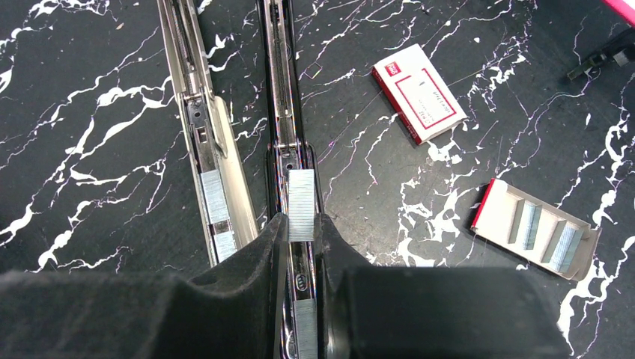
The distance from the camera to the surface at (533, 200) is 22.2 cm.
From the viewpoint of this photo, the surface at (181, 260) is 22.2 cm away.
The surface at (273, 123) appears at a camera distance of 21.6 cm.
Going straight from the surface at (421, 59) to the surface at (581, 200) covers 15.2 cm.
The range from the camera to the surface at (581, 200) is 22.8 cm.
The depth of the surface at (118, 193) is 23.3 cm.
